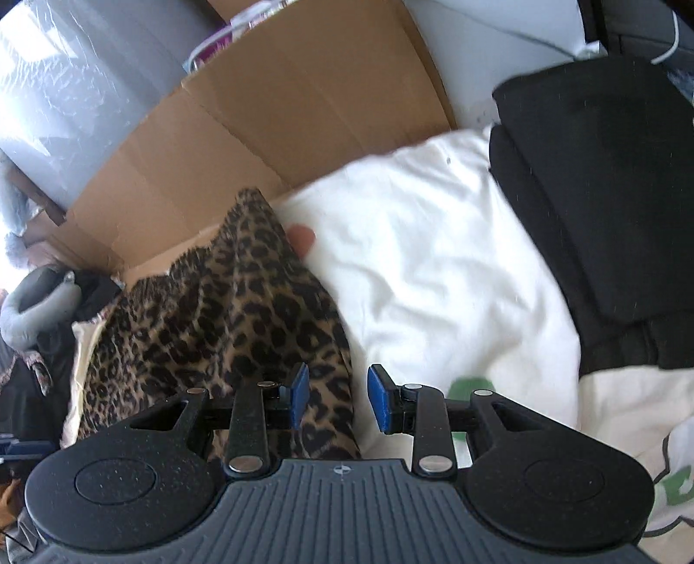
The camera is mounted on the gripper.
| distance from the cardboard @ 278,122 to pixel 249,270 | 0.18 meters |
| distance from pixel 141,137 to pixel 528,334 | 0.50 meters |
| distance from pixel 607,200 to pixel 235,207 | 0.39 meters |
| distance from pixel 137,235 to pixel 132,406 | 0.40 meters |
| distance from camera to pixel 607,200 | 0.15 meters |
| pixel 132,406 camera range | 0.30 meters |
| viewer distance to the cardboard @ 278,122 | 0.32 meters |
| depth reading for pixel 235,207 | 0.39 meters |
